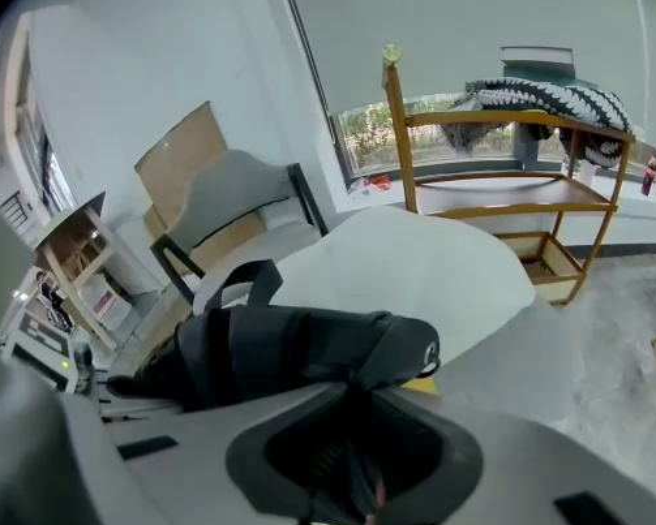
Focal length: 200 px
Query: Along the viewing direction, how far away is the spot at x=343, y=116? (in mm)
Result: 833 mm
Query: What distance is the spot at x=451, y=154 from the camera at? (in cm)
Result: 81.7 cm
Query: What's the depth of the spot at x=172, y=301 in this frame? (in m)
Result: 1.237 m
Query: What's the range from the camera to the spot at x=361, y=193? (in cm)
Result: 86.5 cm
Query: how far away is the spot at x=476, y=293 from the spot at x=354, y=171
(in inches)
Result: 35.4 in
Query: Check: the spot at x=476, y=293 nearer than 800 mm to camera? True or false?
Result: true
